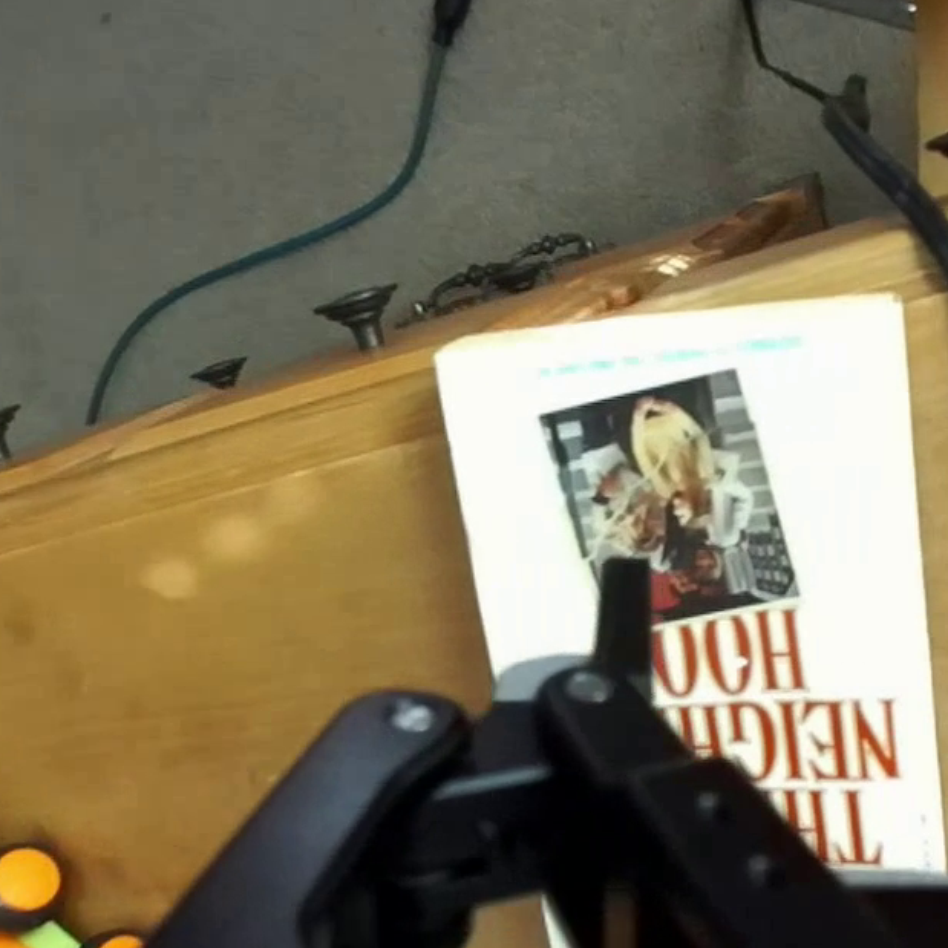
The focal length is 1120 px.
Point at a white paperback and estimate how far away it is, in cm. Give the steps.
Position in the image: (685, 443)
Endpoints: (481, 616), (922, 581)
Span in pixels = √((922 - 481)² + (616 - 581)²) = 442 px
Actual span ≈ 10.7 cm
Distance from the camera = focal length · actual span / span in pixels = 1120 · 10.7 / 442 = 27.1 cm
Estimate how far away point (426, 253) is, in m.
1.09
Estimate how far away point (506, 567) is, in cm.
27.5
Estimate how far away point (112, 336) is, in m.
1.23
